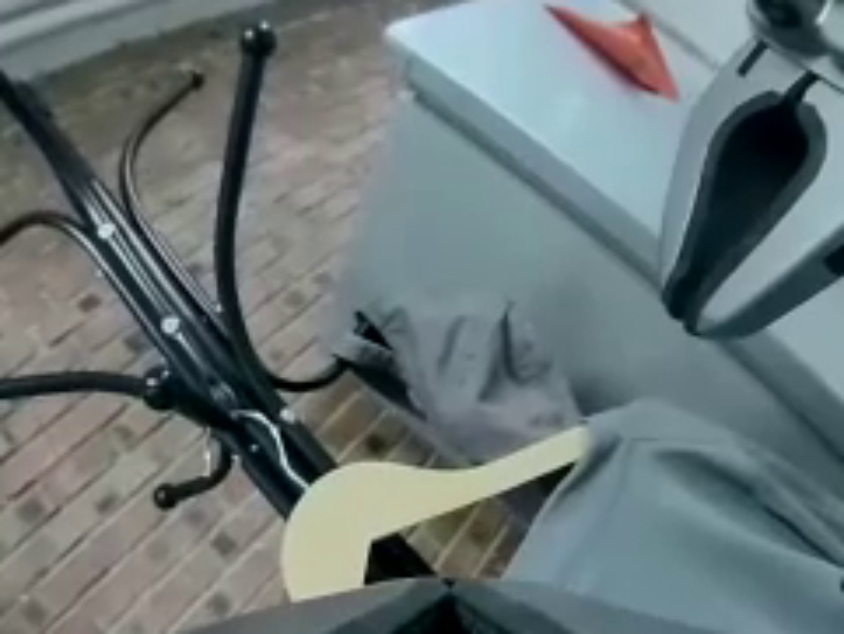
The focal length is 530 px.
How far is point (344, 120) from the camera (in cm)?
131.8
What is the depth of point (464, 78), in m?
0.431
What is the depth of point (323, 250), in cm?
107.2
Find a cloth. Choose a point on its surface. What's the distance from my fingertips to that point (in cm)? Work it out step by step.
Where the fingertips would meet: at (479, 566), depth ≈ 11.0 cm
Cloth: at (478, 369), depth ≈ 36.0 cm
Forward = object depth − fingertip depth = 36.0 − 11.0 = 25.0 cm
Right of the fingertips ≈ 1.6 cm
Down from the fingertips ≈ -2.2 cm
Straight-line distance = √(forward² + right² + down²) = √(25.0² + 1.6² + (-2.2)²) = 25.1 cm
